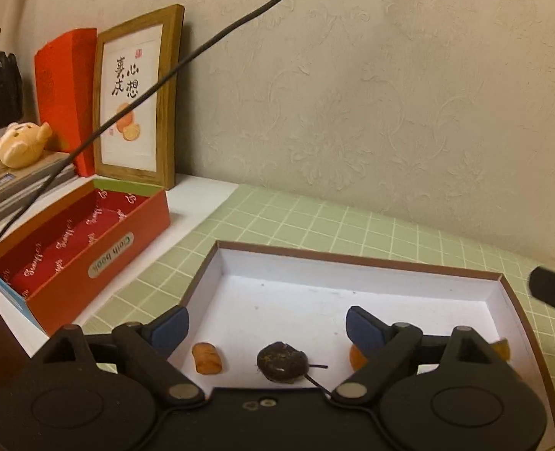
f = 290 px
How far back from the lens is the point at (111, 107)? Answer in centimeters. Just the number.
49.1

Between the point at (462, 323) and the point at (232, 21), what's closest to the camera?
point at (462, 323)

The point at (100, 110) or the point at (469, 349): which one is farther away from the camera?
point at (100, 110)

Is distance camera to the point at (325, 361) smaller than 38 cm? Yes or no?
yes

What's the camera depth reading for the point at (34, 339)? Answer in centimeters. Just the number.
20.1

need distance the point at (462, 323) to the point at (100, 110)
Answer in centimeters. Just the number.
74.1

